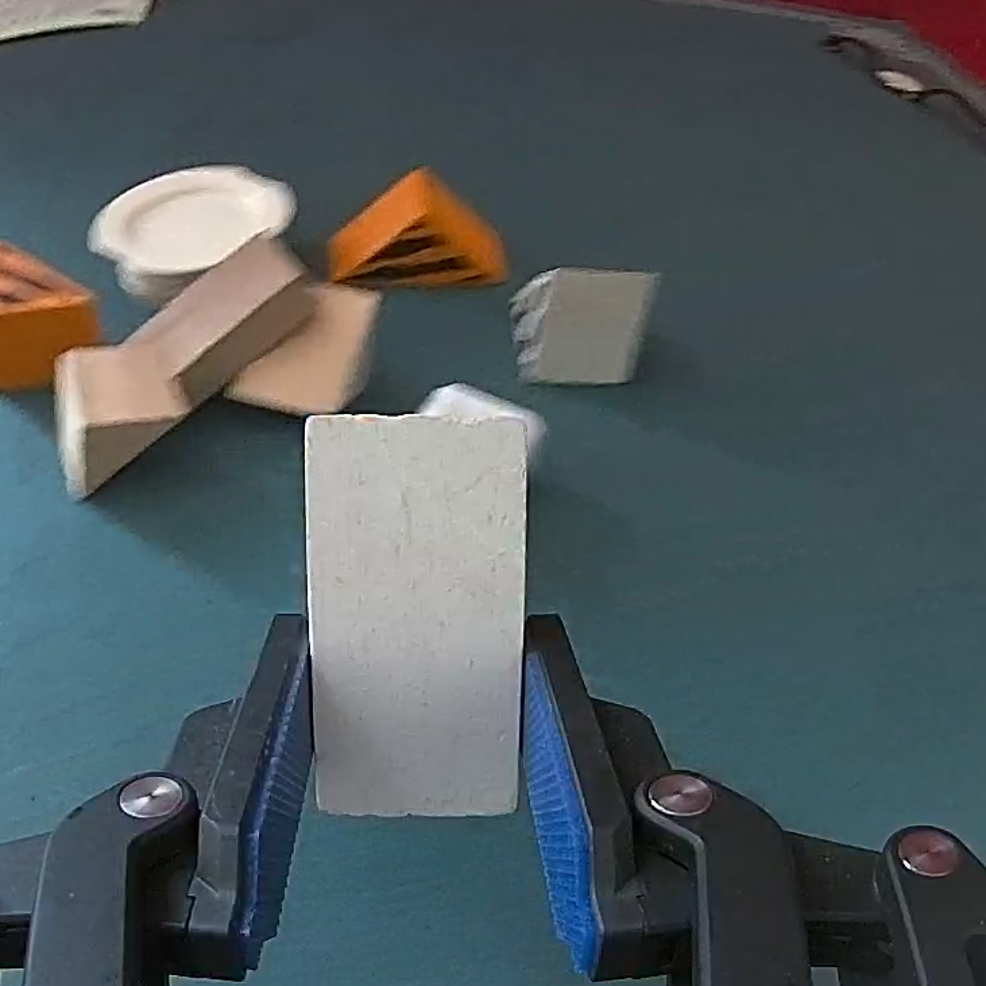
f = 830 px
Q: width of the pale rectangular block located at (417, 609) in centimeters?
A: About 3.0 cm.
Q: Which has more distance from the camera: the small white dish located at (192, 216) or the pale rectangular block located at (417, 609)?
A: The small white dish.
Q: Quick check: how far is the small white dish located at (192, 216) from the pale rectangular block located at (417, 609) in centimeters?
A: About 20.2 cm.
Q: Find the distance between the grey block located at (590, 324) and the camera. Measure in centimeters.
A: About 22.8 cm.
